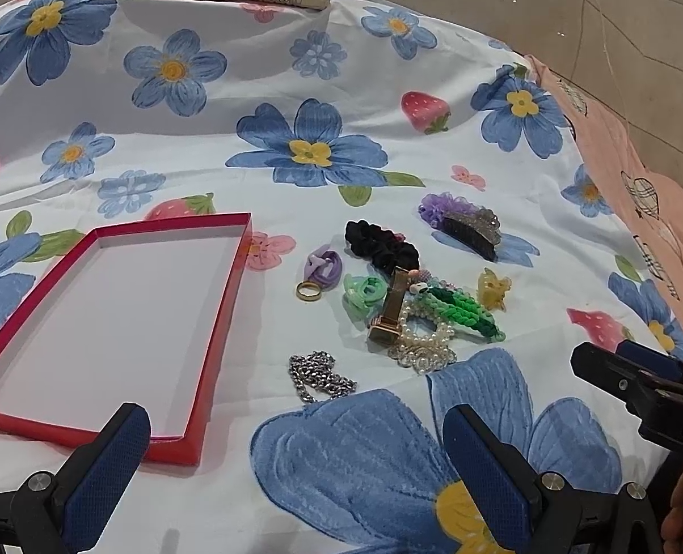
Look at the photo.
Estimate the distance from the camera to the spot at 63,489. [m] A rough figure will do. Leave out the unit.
0.05
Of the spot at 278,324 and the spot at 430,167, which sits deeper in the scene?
spot at 430,167
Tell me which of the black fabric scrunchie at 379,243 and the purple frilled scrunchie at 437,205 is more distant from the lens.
purple frilled scrunchie
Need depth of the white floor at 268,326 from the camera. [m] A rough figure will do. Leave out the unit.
0.28
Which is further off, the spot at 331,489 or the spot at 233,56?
spot at 233,56
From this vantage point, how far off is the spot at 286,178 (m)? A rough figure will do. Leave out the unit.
0.52
